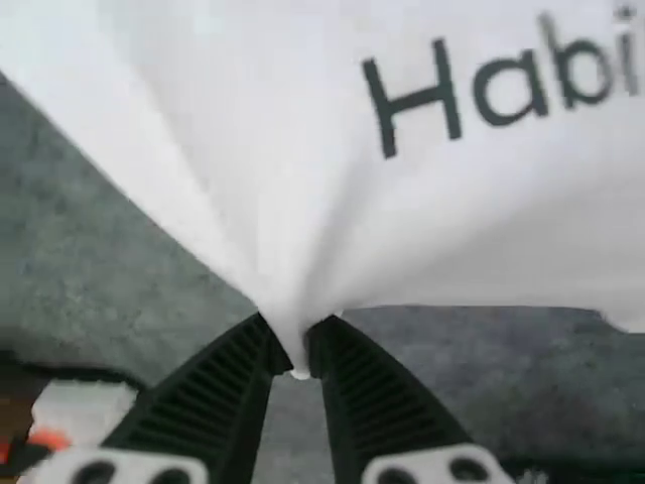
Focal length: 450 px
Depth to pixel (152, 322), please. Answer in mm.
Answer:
202
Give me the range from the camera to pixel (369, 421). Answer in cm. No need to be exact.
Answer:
9
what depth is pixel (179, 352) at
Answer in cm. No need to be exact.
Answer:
21
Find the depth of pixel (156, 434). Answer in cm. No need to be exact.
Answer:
8
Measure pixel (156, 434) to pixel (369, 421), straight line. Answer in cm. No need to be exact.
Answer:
4
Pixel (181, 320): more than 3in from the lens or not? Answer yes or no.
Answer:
yes
